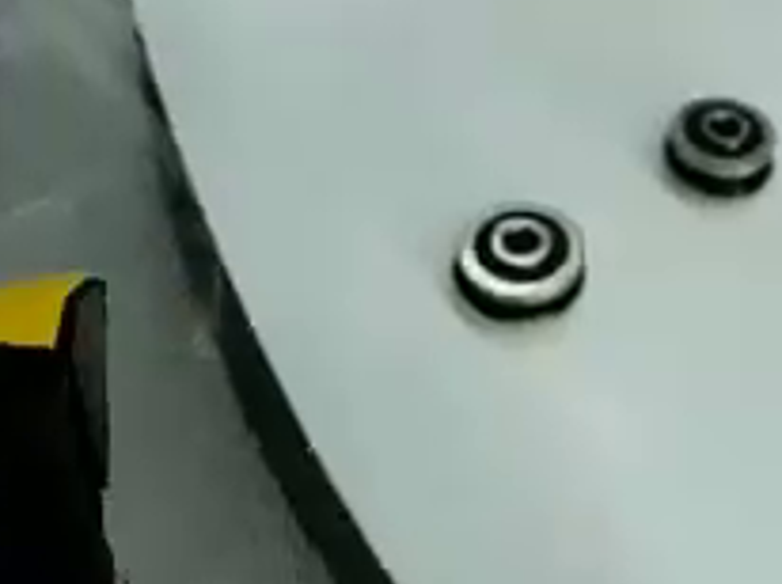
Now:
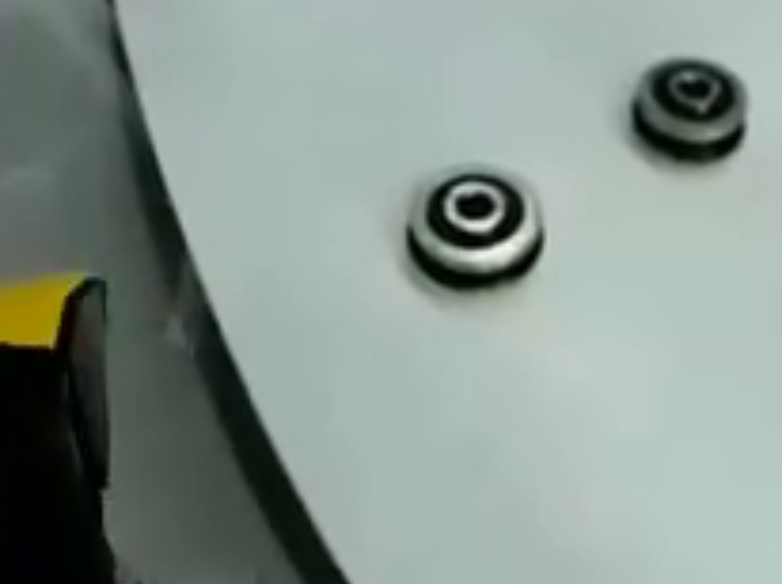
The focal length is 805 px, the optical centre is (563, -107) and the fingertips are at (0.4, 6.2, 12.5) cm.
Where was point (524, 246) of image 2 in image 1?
[567, 280]
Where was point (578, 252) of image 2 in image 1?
[618, 288]
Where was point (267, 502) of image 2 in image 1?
[318, 535]
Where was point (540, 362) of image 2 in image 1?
[583, 396]
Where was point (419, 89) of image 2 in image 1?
[445, 131]
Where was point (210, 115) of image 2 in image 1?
[246, 154]
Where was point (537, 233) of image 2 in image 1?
[579, 268]
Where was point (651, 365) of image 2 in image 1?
[692, 397]
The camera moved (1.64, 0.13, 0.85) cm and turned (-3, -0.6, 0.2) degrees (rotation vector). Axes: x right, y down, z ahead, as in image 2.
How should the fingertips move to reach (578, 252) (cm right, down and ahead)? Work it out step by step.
In image 1: (618, 288)
Lens distortion: too large to triangulate
Depth by eye: about 24.6 cm
Right of the camera: about 0.5 cm
Down from the camera: about 11.8 cm
Offset = (right, down, depth) - fingertips = (0.5, 11.8, 24.6) - (0.4, 6.2, 12.5) = (0.1, 5.6, 12.1) cm
Would the fingertips close on that exact spot? no
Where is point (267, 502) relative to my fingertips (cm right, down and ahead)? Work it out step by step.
In image 1: (318, 535)
Lens distortion: too large to triangulate
Depth by eye: about 16.7 cm
Right of the camera: about -8.3 cm
Down from the camera: about 17.2 cm
Offset = (right, down, depth) - fingertips = (-8.3, 17.2, 16.7) - (0.4, 6.2, 12.5) = (-8.7, 11.0, 4.2) cm
Would the fingertips close on that exact spot? no
